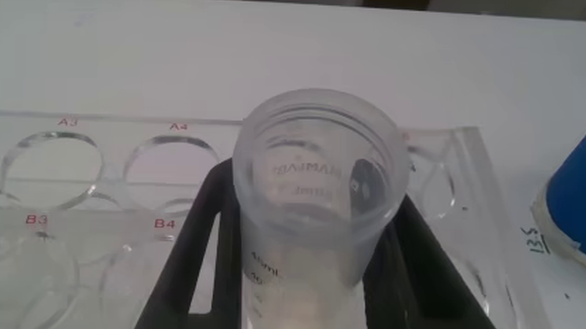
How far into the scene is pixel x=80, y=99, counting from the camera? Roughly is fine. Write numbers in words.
twenty-three centimetres
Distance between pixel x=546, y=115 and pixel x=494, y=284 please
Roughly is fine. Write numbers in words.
twelve centimetres
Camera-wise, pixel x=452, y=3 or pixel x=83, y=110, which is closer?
pixel x=83, y=110
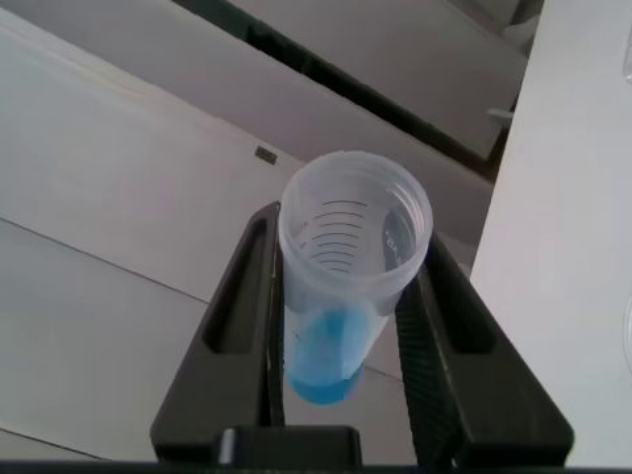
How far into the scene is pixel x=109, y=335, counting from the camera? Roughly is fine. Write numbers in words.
ninety-four centimetres
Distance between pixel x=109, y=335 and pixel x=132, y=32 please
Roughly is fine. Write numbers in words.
sixty-eight centimetres
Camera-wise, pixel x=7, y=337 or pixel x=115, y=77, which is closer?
pixel x=115, y=77
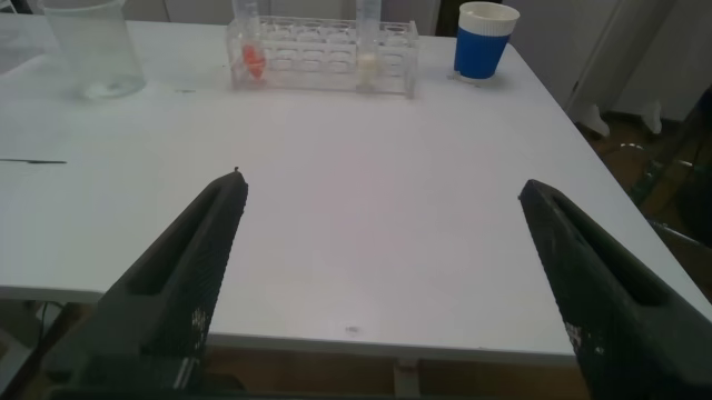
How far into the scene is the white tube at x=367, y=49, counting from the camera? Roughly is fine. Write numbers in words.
forty-five centimetres
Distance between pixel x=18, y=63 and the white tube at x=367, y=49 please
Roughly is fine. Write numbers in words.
forty-nine centimetres
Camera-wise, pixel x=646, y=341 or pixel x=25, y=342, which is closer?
pixel x=646, y=341
